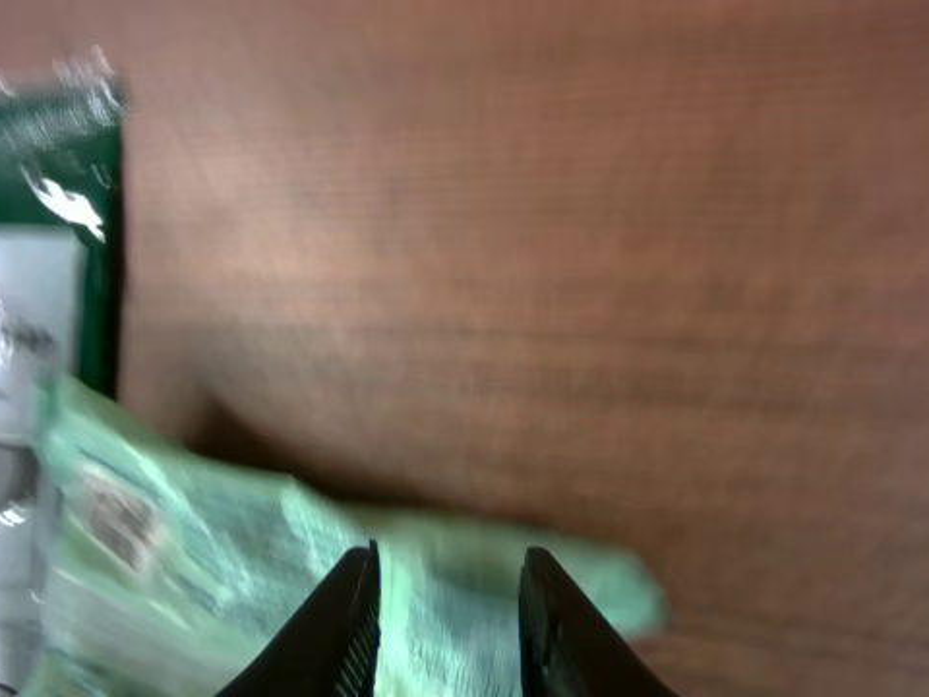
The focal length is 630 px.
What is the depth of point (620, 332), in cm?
12.6
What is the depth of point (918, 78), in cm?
11.1
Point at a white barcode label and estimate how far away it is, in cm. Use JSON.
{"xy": [120, 519], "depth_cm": 14.1}
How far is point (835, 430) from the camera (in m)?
0.12
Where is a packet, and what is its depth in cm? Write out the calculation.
Location: (198, 545)
Opposite edges: (59, 537), (637, 560)
Size in pixels = sqrt((637 - 59)^2 + (560 - 537)^2) = 578 px
Physical size ≈ 13.1 cm
Depth = focal length * physical size / size in pixels = 630 * 13.1 / 578 = 14.3 cm
